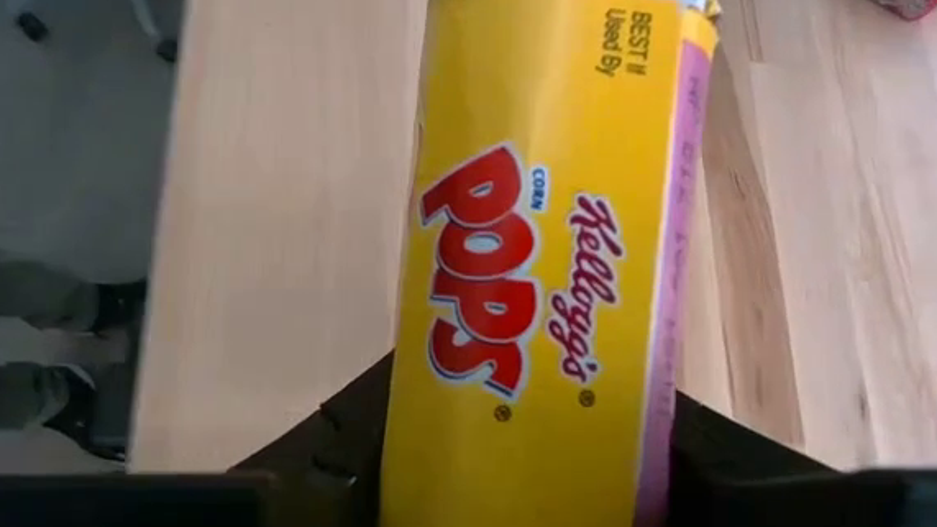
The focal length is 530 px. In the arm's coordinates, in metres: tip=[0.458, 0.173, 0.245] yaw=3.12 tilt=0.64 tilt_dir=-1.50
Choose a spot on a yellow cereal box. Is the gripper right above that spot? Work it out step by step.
Yellow cereal box: at (547, 286)
Where the gripper would land: (501, 361)
Error right in the image ≈ 0.004 m
Error up in the image ≈ 0.004 m
Image right, in the arm's axes = (cos(yaw), sin(yaw)) = (cos(3.12), sin(3.12)) = (-1.000, 0.022)
Image up, in the arm's axes = (-sin(yaw), cos(yaw)) = (-0.022, -1.000)
Move = error right × image right + error up × image up = 0.004 × (-1.000, 0.022) + 0.004 × (-0.022, -1.000) = (-0.004, -0.004) m
New position = tip + move = (0.458, 0.173) + (-0.004, -0.004) = (0.454, 0.169) m
Distance to move = √((-0.004)² + (-0.004)²) = 0.006 m
Lined up (within 0.02 m)? 0.006 < 0.02, so yes
